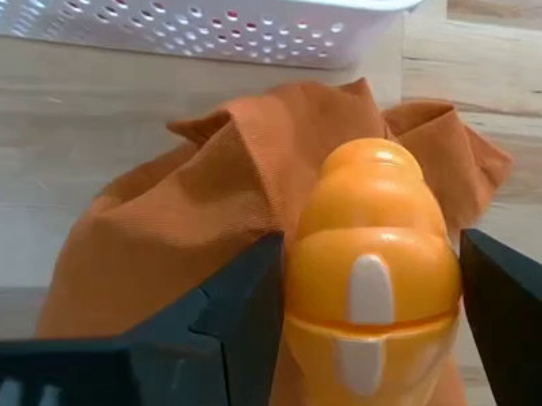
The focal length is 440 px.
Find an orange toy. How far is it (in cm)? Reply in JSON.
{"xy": [371, 262], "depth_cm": 8.7}
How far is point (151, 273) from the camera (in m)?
0.14
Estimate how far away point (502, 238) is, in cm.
21.4
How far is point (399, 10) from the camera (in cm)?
12.2
